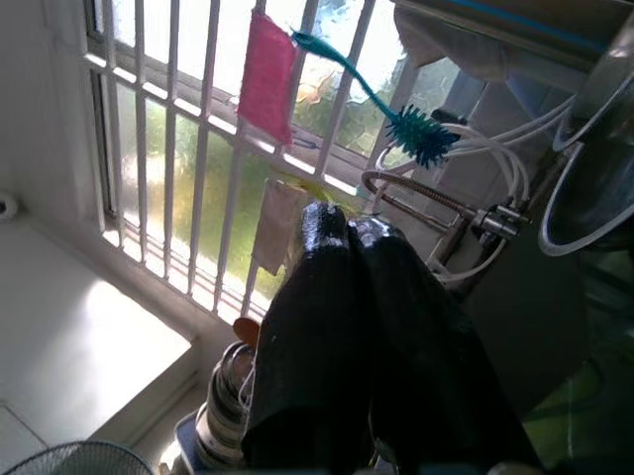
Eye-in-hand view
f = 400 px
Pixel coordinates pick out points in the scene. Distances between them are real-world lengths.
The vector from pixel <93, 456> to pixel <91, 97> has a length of 89.9 cm.
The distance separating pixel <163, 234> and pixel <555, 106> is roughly 104.8 cm.
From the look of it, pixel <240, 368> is 99.1 cm from the camera.
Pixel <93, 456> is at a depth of 78.7 cm.
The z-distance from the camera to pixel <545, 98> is 50.2 cm.
